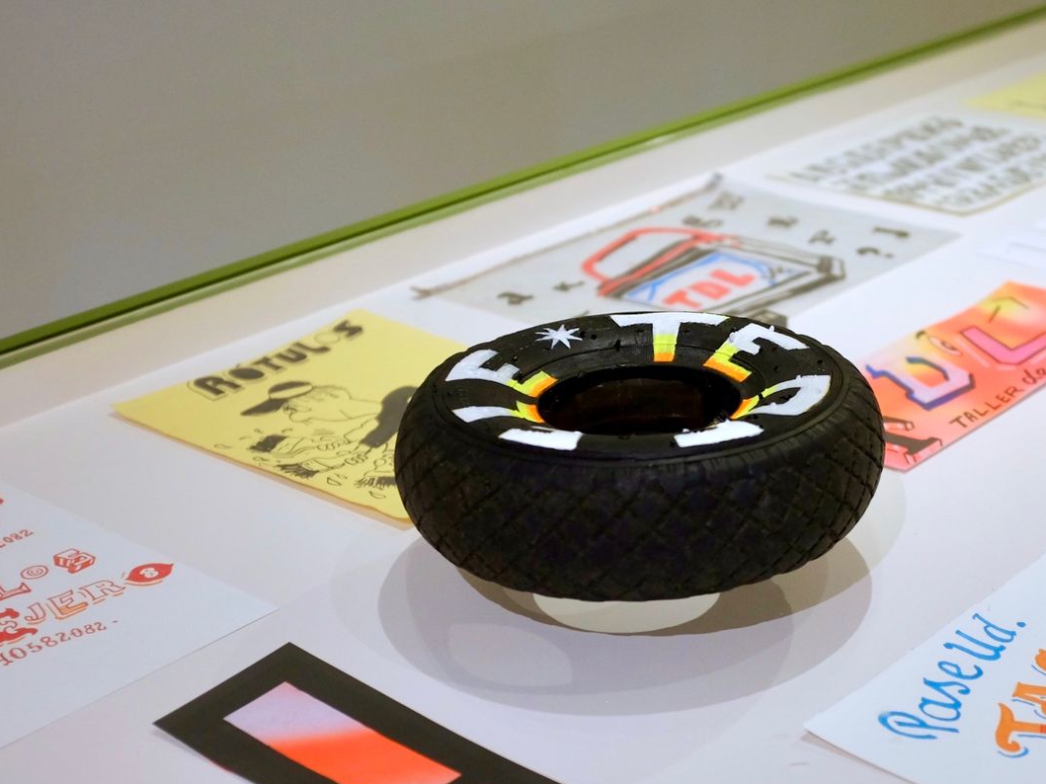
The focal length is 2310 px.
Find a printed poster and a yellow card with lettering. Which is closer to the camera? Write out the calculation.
Printed poster: pixel (699, 258), depth ≈ 159.3 cm
Yellow card with lettering: pixel (309, 406), depth ≈ 139.5 cm
Comparison: 139.5 < 159.3
Closer: yellow card with lettering
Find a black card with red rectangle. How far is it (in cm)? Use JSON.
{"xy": [380, 768], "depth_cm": 107.3}
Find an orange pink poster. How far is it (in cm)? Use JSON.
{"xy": [986, 363], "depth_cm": 142.7}
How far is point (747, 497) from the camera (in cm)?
107.8
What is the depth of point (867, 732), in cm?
108.7
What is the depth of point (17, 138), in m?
1.417
